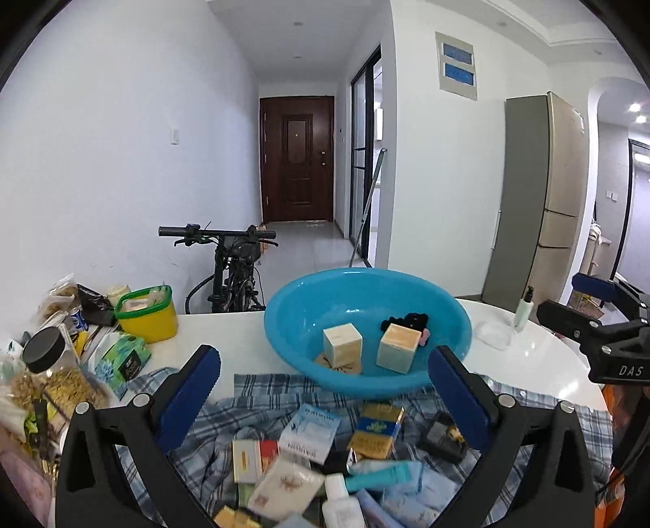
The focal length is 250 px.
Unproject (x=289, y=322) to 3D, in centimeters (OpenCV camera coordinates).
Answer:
(-6.1, 8.3, 42.2)

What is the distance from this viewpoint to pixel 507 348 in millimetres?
409

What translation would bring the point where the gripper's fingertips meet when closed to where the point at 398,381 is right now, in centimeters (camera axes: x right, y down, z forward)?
(8.3, 8.6, 12.4)

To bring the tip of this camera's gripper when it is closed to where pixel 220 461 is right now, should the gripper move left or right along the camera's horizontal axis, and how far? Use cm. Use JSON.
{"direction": "left", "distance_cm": 11.8}

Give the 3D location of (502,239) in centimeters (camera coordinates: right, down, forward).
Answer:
(137.7, -27.6, 156.5)

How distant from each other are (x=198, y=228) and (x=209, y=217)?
96.0 cm

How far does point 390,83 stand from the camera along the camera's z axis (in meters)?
1.224

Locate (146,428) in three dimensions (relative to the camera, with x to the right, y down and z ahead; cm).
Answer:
(-5.0, 4.4, 4.7)

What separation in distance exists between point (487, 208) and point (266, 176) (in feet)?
10.700

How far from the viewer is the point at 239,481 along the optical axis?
186mm

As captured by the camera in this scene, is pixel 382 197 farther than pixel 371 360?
Yes

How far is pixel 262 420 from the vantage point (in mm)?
288

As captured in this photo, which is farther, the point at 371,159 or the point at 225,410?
the point at 371,159

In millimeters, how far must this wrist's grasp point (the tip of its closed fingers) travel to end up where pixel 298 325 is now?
331

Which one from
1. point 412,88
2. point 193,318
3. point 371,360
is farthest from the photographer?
point 412,88

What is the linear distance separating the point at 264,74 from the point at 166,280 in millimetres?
3311

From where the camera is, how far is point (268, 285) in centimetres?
220.7

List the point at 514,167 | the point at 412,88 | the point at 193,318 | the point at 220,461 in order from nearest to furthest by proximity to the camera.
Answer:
the point at 220,461, the point at 193,318, the point at 412,88, the point at 514,167

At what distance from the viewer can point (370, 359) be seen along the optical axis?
0.417m

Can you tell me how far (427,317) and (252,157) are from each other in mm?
3294

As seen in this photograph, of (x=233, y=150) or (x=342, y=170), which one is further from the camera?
(x=342, y=170)

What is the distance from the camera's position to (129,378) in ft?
1.005

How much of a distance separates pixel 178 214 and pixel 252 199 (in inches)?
86.02

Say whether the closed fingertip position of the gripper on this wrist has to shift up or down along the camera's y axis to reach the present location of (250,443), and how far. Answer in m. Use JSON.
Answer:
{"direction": "down", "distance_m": 0.158}

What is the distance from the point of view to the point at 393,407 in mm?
294

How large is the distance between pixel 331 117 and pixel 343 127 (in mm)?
630

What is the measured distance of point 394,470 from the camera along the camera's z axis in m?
0.195
